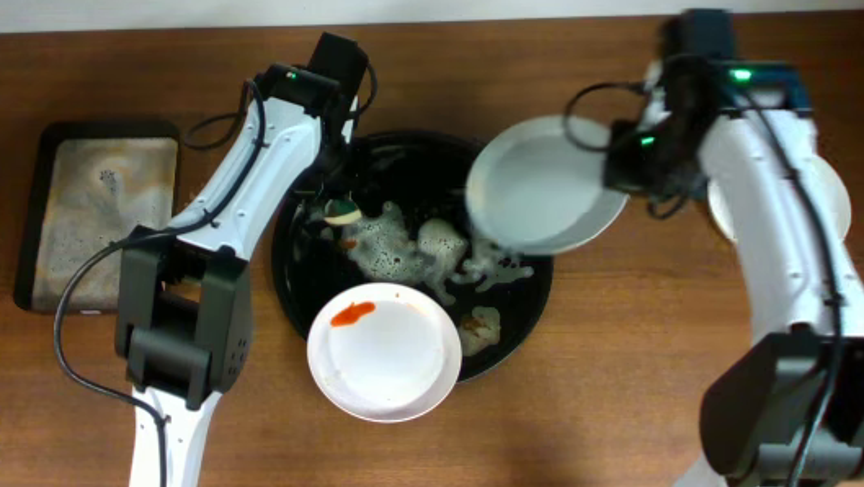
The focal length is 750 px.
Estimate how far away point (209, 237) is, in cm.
55.4
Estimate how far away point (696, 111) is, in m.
0.57
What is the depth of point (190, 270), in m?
0.58
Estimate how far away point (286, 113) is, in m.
0.65
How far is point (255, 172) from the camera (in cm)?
60.0
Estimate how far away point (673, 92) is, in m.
0.60
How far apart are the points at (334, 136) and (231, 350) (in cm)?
24.5
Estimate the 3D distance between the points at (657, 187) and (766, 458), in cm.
32.3
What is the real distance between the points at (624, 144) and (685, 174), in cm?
7.1
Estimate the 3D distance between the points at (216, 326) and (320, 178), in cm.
31.3
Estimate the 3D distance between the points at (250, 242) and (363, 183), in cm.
27.2
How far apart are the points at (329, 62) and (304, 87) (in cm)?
8.9
